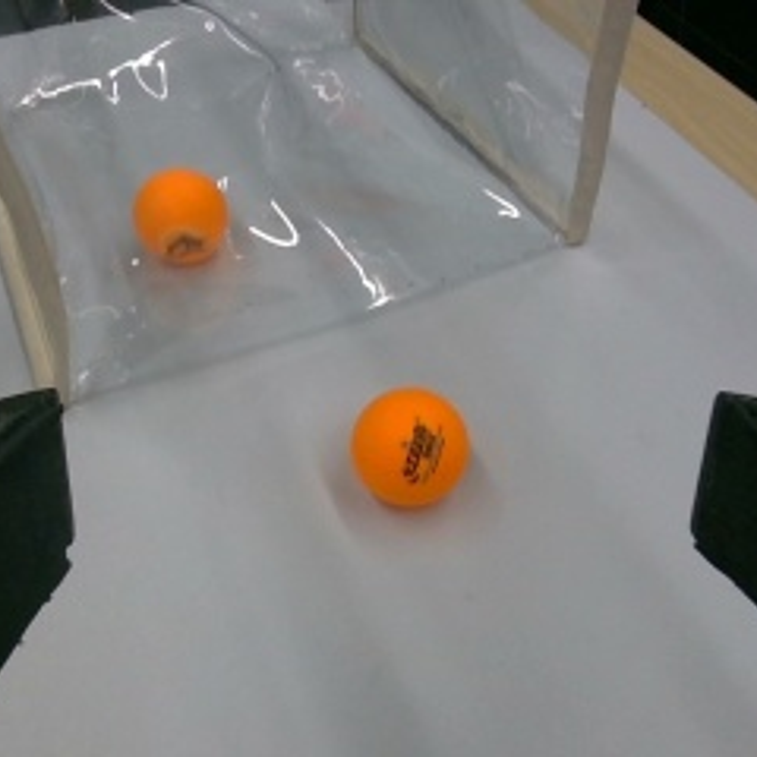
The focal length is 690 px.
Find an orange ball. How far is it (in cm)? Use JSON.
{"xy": [411, 433], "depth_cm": 21.7}
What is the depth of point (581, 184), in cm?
28.8
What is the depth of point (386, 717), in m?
0.202
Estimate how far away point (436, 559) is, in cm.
23.0
